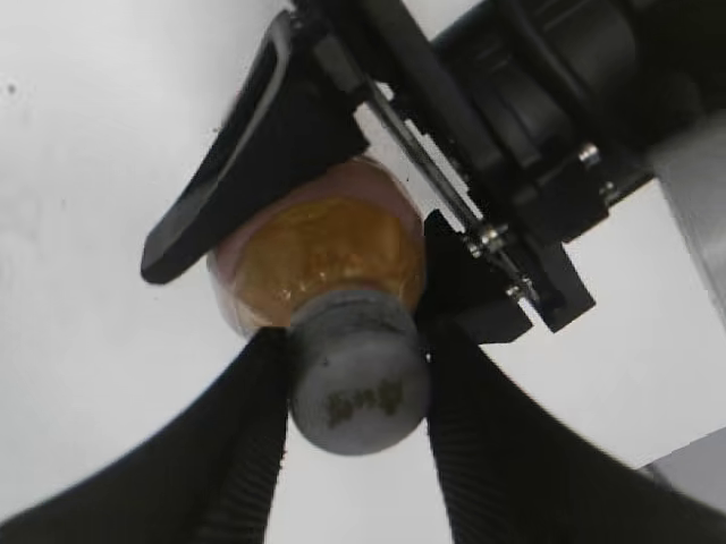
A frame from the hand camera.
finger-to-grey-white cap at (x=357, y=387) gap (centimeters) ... 2
